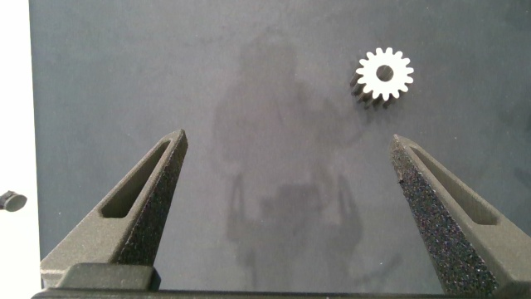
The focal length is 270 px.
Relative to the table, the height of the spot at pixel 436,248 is 0.179m.
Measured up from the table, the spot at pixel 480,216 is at 0.184m.
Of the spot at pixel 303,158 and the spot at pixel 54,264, the spot at pixel 54,264 is higher.
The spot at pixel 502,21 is 0.000m above the table.
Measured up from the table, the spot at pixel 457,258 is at 0.189m.
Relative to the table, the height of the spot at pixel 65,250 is 0.211m.
